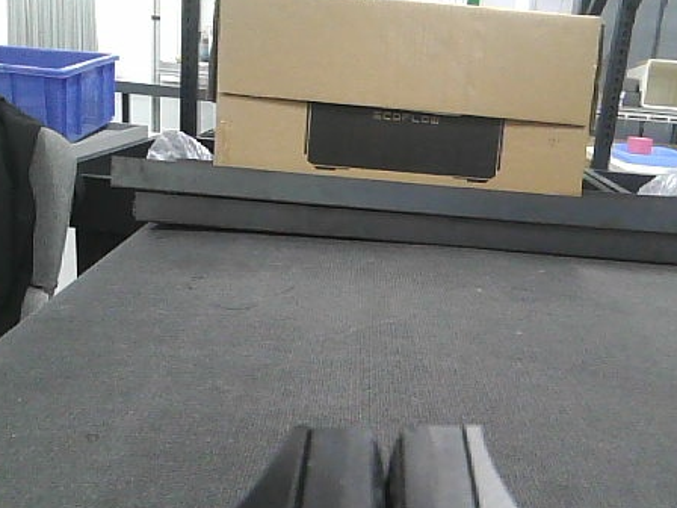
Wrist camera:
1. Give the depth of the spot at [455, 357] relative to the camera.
590 mm.
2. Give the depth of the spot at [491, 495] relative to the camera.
93 mm.
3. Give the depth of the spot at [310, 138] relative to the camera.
902 mm.
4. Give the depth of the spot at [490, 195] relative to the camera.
895 mm.
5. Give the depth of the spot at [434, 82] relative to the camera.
885 mm.
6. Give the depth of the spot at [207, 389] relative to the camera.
515 mm.
